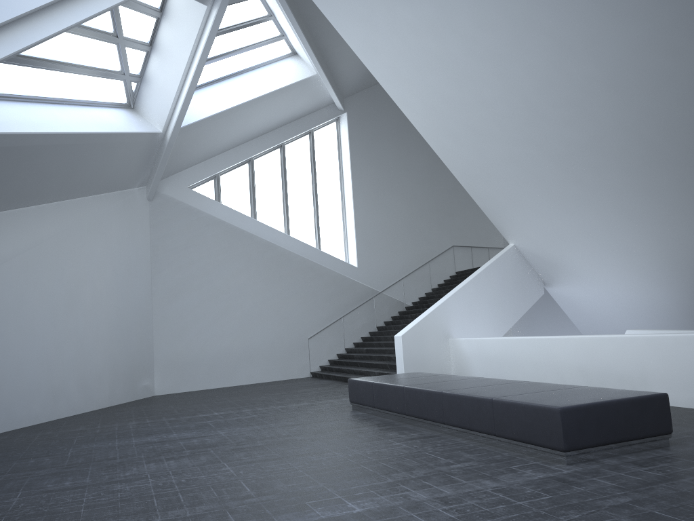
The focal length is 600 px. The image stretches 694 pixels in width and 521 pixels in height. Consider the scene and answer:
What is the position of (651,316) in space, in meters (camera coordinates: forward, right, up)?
(16.07, 8.15, -1.49)

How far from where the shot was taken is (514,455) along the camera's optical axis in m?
6.55

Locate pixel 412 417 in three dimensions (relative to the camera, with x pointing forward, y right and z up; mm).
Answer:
(8923, 971, -2329)

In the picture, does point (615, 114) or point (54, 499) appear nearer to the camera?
point (54, 499)

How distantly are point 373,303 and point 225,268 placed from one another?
600cm

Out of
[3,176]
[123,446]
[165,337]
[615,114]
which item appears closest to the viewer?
[123,446]

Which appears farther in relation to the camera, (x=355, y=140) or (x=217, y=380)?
(x=355, y=140)

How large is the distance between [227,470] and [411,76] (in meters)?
9.76

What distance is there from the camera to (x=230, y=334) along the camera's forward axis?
1852cm

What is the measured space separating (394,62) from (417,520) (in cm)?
1095

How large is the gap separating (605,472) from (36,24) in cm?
961

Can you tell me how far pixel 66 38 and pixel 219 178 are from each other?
7.97m

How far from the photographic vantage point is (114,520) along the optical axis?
5116 mm

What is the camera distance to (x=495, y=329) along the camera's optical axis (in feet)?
55.2

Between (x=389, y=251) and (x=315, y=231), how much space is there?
312 centimetres

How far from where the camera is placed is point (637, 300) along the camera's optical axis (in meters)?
15.8

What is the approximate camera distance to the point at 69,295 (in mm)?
13536

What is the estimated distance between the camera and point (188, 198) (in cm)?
1826

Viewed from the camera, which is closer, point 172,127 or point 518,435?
point 518,435

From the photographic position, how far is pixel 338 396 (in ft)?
44.4

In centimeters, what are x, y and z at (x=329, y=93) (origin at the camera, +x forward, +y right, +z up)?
(2139, -62, 592)

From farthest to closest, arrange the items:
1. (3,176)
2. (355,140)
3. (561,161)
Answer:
(355,140), (561,161), (3,176)

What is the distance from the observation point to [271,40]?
59.6 ft
